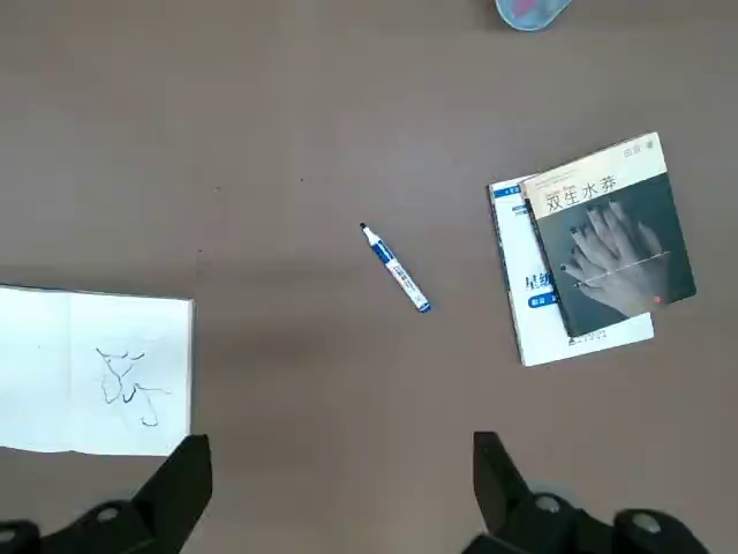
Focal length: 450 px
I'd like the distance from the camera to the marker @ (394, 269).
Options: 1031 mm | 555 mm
555 mm

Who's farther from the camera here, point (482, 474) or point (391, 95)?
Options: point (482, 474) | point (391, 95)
point (391, 95)

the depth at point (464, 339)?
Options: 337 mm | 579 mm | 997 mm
579 mm

